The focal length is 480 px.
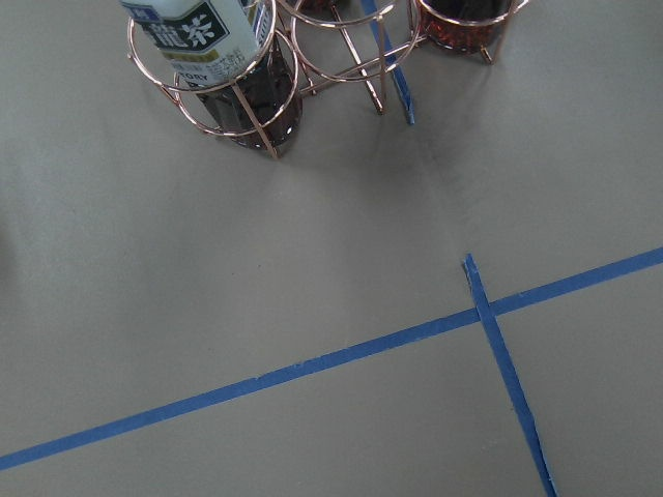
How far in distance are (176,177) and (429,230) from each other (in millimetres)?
201

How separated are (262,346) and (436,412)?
0.129m

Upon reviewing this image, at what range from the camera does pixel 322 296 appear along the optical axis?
0.348 meters

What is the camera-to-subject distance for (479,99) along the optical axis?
1.167 ft

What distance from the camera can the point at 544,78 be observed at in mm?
351

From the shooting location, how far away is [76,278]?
1.244 feet

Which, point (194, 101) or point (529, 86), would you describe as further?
point (194, 101)

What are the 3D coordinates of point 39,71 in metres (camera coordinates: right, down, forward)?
(-0.255, -0.156, 0.418)

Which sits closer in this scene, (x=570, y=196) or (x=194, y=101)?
(x=570, y=196)

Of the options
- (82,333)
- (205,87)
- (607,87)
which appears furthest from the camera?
(82,333)

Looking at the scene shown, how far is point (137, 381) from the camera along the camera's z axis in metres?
0.357

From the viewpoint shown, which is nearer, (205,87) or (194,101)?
(205,87)

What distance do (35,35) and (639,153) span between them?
502mm

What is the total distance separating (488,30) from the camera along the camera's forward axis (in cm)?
33.1

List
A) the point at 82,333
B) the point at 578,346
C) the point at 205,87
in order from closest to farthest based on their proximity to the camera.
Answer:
the point at 205,87, the point at 578,346, the point at 82,333

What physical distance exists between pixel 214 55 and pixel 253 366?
209mm

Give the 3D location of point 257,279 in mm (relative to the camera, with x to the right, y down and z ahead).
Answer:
(-55, 21, 357)

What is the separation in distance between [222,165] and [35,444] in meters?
0.255

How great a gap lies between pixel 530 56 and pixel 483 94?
4.5 centimetres

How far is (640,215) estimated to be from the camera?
32.5 cm

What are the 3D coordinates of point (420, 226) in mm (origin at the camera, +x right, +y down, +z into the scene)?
(64, -18, 346)

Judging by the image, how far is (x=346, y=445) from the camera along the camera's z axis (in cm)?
32.8

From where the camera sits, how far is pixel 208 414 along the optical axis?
34.5cm
